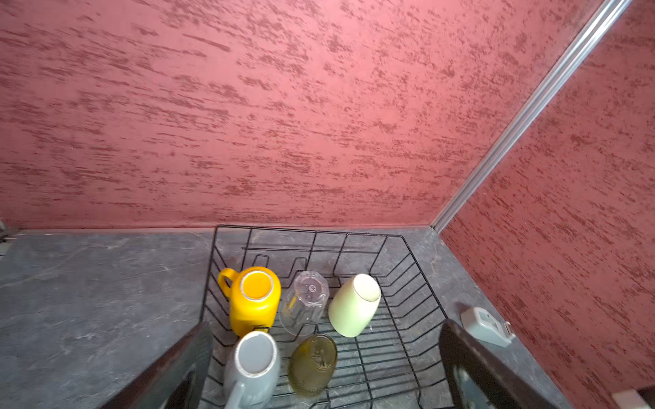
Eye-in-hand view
### How far does the yellow mug at (253, 294) sit from the gripper fingertips?
[a] 0.296 metres
[b] 0.640 metres
[c] 1.382 metres
[d] 2.986 metres
a

